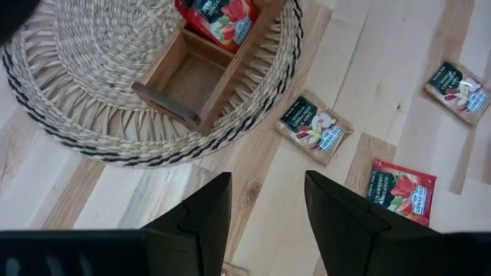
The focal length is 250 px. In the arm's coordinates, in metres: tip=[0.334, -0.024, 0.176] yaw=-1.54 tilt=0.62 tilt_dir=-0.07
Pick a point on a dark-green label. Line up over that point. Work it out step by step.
Dark-green label: pixel (301, 113)
Spot straight below the gripper: (245, 199)
Error right in the image: about 0.066 m
Error up in the image: about 0.099 m
Image right, in the arm's axes = (cos(yaw), sin(yaw)) = (cos(-1.54), sin(-1.54)) = (0.031, -1.000)
Image up, in the arm's axes = (-sin(yaw), cos(yaw)) = (1.000, 0.031)
Move = error right * image right + error up * image up = 0.066 * (0.031, -1.000) + 0.099 * (1.000, 0.031) = (0.101, -0.063) m
Target = tip + move = (0.334, -0.024) + (0.101, -0.063) = (0.435, -0.087) m
Distance to move = sqrt(0.101^2 + (-0.063)^2) = 0.119 m
Already lined up (within 0.02 m)? 0.119 >= 0.02, so no
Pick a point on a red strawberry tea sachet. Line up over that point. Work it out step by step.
Red strawberry tea sachet: pixel (401, 187)
Spot straight below the gripper: (245, 199)
Error right in the image: about 0.181 m
Error up in the image: about 0.012 m
Image right, in the arm's axes = (cos(yaw), sin(yaw)) = (cos(-1.54), sin(-1.54)) = (0.031, -1.000)
Image up, in the arm's axes = (-sin(yaw), cos(yaw)) = (1.000, 0.031)
Move = error right * image right + error up * image up = 0.181 * (0.031, -1.000) + 0.012 * (1.000, 0.031) = (0.018, -0.181) m
Target = tip + move = (0.334, -0.024) + (0.018, -0.181) = (0.352, -0.205) m
Distance to move = sqrt(0.018^2 + (-0.181)^2) = 0.182 m
Already lined up (within 0.02 m)? 0.182 >= 0.02, so no
